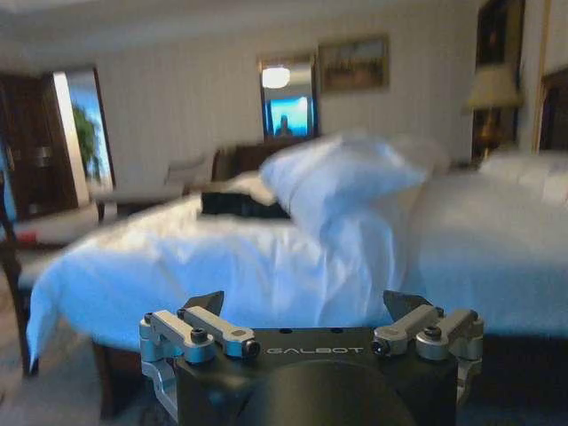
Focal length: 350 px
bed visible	1
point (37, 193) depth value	4.87 m
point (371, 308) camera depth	0.79 m
